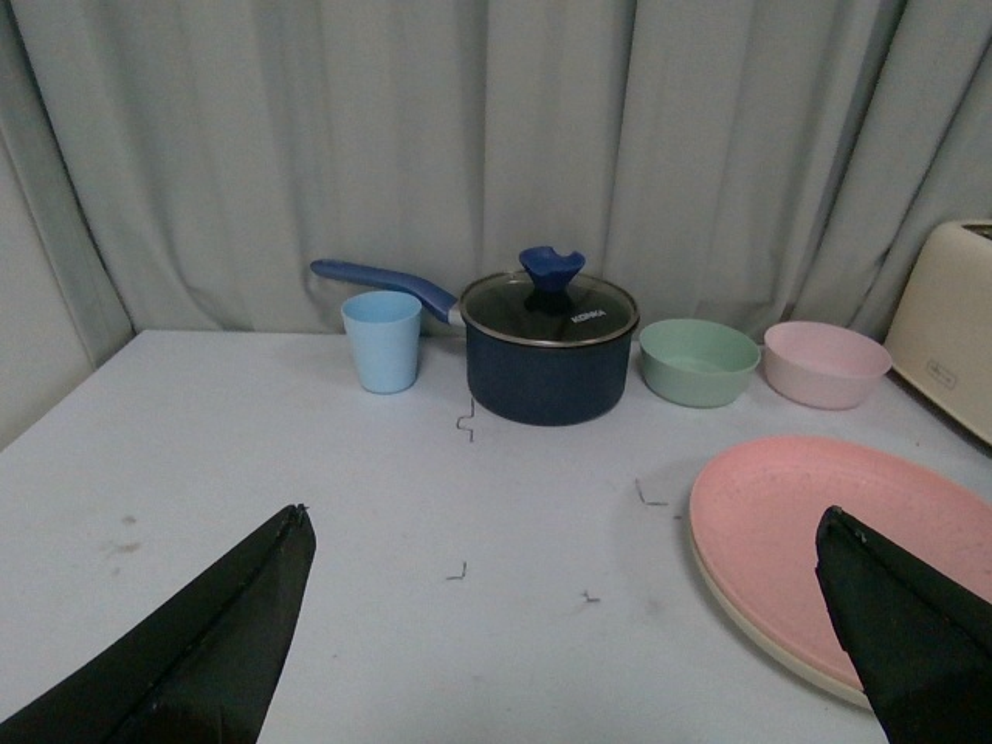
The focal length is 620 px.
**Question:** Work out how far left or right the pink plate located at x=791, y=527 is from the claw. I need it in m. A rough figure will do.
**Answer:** Right 0.21 meters.

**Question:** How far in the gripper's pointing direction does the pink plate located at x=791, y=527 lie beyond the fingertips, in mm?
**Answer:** 258 millimeters.

